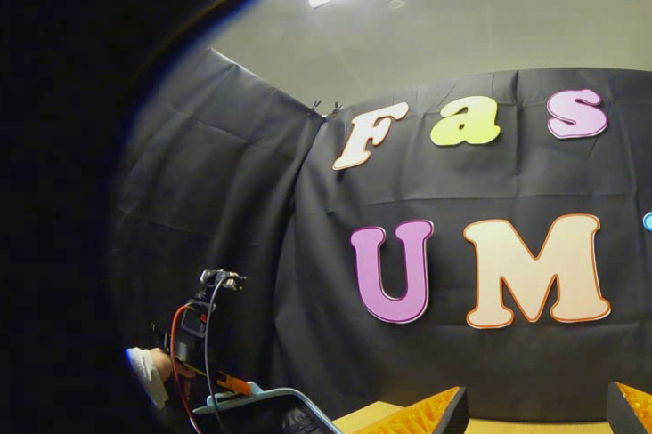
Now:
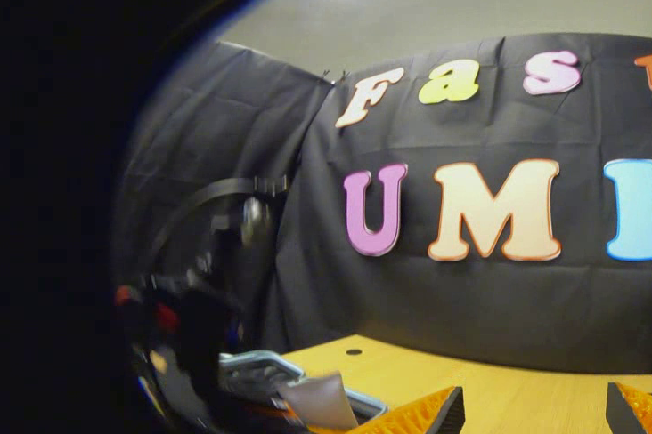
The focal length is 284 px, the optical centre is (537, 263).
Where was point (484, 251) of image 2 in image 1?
[531, 316]
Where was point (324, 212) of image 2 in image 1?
[328, 269]
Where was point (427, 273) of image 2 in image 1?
[465, 341]
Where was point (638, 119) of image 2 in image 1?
out of view
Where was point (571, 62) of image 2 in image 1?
[594, 102]
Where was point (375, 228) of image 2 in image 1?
[397, 293]
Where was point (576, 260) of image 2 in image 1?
[626, 316]
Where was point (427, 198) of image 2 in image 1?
[457, 259]
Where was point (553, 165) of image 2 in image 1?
[594, 220]
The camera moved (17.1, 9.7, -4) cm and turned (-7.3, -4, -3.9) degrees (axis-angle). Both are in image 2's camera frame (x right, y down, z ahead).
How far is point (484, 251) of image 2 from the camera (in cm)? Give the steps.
Same point in image 1: (531, 316)
Lens distortion: too large to triangulate
Estimated depth: about 77.5 cm
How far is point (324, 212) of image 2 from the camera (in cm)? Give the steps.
Same point in image 1: (328, 269)
Lens distortion: too large to triangulate
Estimated depth: about 83.3 cm
